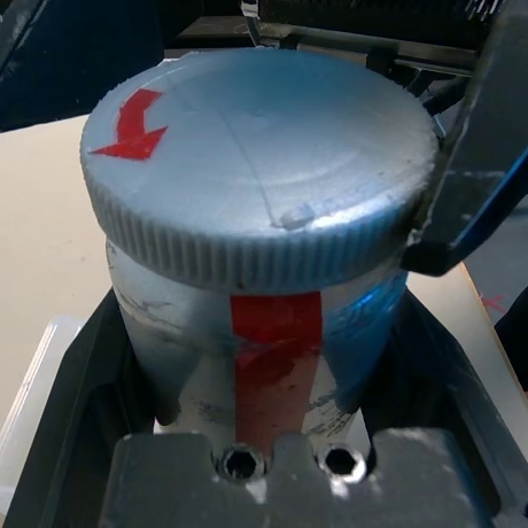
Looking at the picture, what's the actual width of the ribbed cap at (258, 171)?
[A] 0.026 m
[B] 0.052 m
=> [B] 0.052 m
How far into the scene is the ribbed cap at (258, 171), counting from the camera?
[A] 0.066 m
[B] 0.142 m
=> [A] 0.066 m
